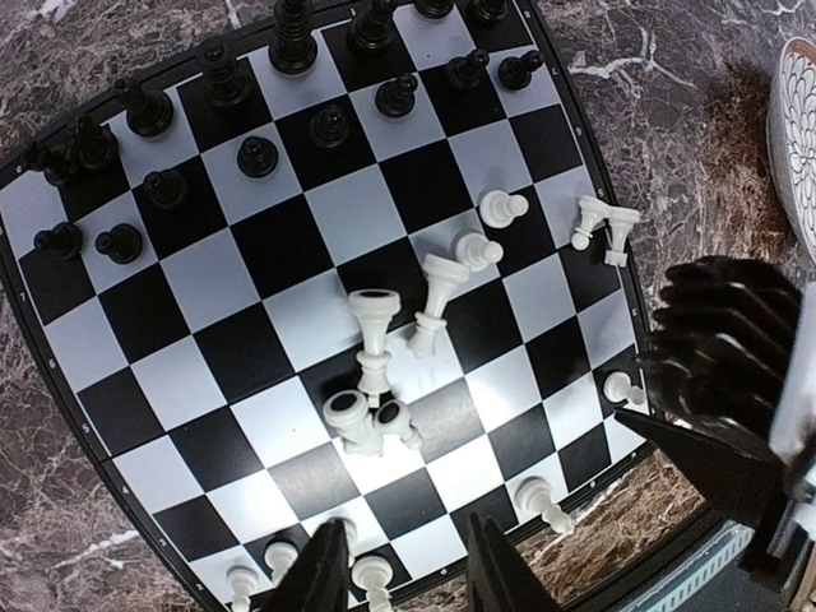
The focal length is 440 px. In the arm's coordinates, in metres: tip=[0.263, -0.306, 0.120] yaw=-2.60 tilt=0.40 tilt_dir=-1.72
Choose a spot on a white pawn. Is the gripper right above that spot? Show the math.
White pawn: pixel (370, 575)
Where the gripper would land: (356, 429)
Error right in the picture ≈ 0.003 m
Error up in the picture ≈ -0.082 m
Picture right, in the arm's axes = (cos(yaw), sin(yaw)) = (cos(-2.60), sin(-2.60)) = (-0.857, -0.516)
Picture up, in the arm's axes = (-sin(yaw), cos(yaw)) = (0.516, -0.857)
Move = error right · picture right + error up · picture up = 0.003 · (-0.857, -0.516) + (-0.082) · (0.516, -0.857) = (-0.045, 0.069) m
New position = tip + move = (0.263, -0.306) + (-0.045, 0.069) = (0.218, -0.237) m
Distance to move = √((-0.045)² + 0.069²) = 0.082 m
Lined up (within 0.02 m)? 0.082 ≥ 0.02, so no
